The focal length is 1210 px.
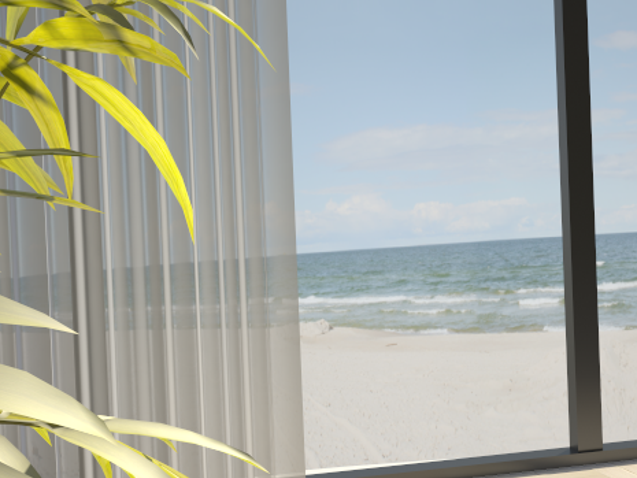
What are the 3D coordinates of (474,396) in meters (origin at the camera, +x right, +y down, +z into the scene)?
(1.80, 1.81, 13.88)

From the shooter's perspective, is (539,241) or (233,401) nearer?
(233,401)

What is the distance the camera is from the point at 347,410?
13775 mm

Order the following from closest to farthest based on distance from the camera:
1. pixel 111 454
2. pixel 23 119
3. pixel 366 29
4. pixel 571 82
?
pixel 111 454 → pixel 23 119 → pixel 571 82 → pixel 366 29

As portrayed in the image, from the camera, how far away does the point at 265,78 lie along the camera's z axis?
3.04 metres

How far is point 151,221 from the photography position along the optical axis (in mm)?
2976

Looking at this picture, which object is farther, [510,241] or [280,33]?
[510,241]

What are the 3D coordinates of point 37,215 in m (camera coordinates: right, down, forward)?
(-0.66, -0.06, 2.89)

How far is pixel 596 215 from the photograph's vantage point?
13.8m

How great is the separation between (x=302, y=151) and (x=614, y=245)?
12.3ft

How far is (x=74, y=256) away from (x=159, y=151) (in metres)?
2.42

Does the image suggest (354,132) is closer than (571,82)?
No

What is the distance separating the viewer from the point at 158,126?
9.63 feet

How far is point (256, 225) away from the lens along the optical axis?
3006mm

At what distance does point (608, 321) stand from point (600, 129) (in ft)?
7.26

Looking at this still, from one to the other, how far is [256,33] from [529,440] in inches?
454

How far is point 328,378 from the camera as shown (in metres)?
13.7

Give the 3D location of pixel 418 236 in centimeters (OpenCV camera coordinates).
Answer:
(114, -3, 1378)

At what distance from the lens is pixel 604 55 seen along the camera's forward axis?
540 inches

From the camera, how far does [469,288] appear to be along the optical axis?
13.8 m

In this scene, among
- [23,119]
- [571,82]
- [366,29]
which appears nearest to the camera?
[23,119]

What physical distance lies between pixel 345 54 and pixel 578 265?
34.6 ft

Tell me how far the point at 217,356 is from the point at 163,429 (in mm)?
2454
